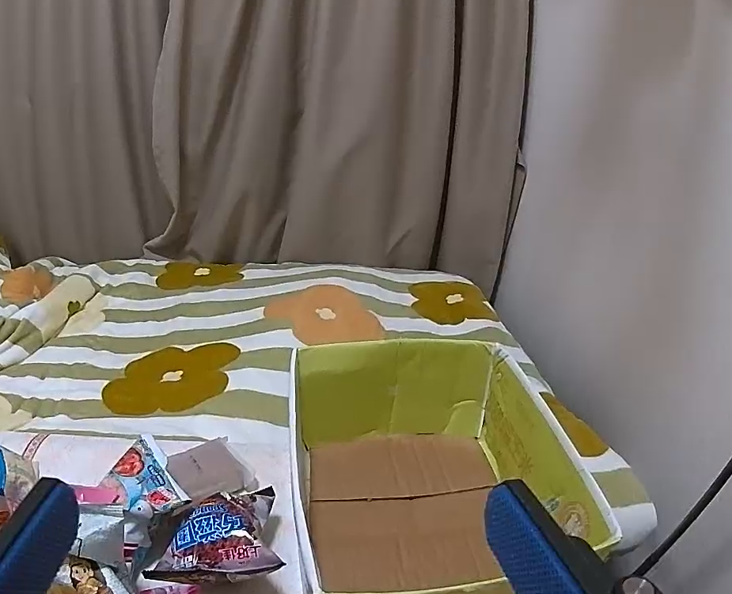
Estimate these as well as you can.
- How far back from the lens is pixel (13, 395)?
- about 80.0 cm
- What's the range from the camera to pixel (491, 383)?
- about 57.9 cm
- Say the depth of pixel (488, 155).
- about 153.0 cm
